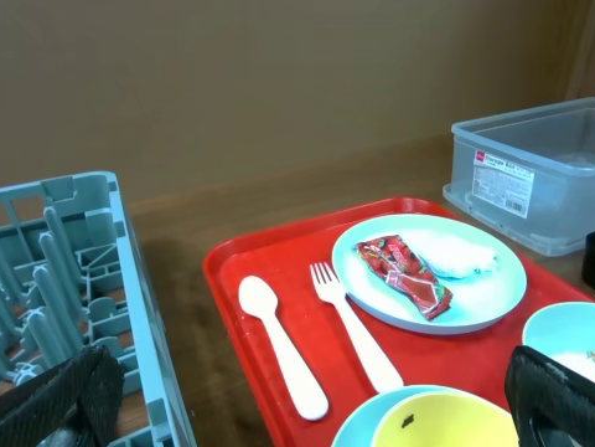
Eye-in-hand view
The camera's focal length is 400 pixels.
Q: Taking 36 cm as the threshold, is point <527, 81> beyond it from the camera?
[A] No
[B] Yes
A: [B] Yes
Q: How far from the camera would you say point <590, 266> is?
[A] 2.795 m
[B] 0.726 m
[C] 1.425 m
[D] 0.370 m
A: [D] 0.370 m
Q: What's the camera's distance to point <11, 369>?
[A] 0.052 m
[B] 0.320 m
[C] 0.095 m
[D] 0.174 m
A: [B] 0.320 m
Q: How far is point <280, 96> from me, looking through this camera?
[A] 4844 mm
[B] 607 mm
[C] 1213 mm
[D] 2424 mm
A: [B] 607 mm
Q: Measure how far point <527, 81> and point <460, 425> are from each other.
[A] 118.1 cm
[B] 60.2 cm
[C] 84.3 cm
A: [C] 84.3 cm
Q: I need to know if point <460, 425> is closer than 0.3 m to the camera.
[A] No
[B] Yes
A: [B] Yes
